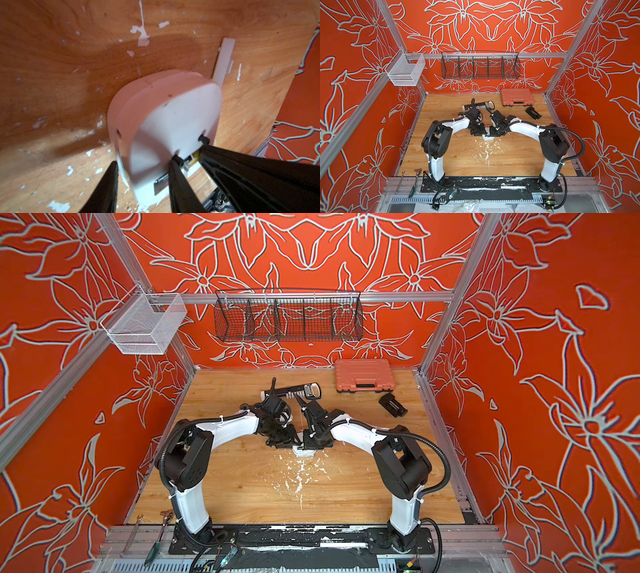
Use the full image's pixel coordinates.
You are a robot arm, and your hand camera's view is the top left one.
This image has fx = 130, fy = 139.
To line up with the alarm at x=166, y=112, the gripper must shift right.
